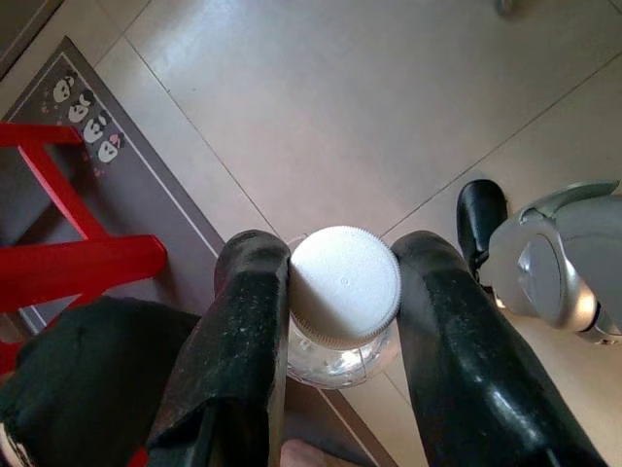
Distance between the patterned mat located at (86, 118) and the tiled floor located at (340, 107) please
1: 51 cm
2: 34 cm
3: 77 cm
4: 116 cm
Answer: 1
Distance between the red stool located at (68, 259) and the surface at (176, 222) please
1: 20 cm
2: 13 cm
Answer: 1
Distance between the surface at (421, 170) and the surface at (350, 204) please
1: 6 cm
2: 12 cm
3: 3 cm
4: 2 cm
Answer: 2
Distance between the surface at (272, 250) and the surface at (125, 241) please
1: 260 cm
2: 506 cm
3: 68 cm
4: 133 cm
Answer: 3
Distance between the surface at (339, 130) and the surface at (547, 307) please
1: 146 cm
2: 266 cm
3: 44 cm
4: 81 cm
Answer: 3
